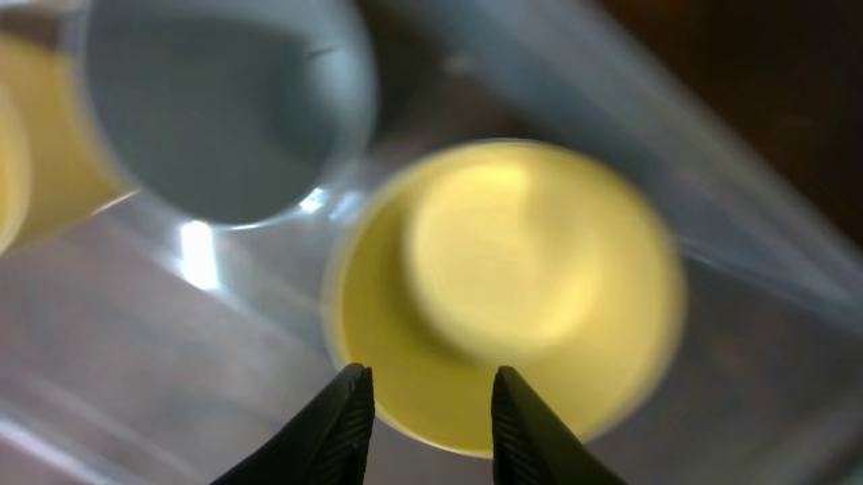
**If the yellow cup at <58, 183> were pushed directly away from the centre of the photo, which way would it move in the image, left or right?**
left

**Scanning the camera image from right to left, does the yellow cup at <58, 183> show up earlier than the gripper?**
no

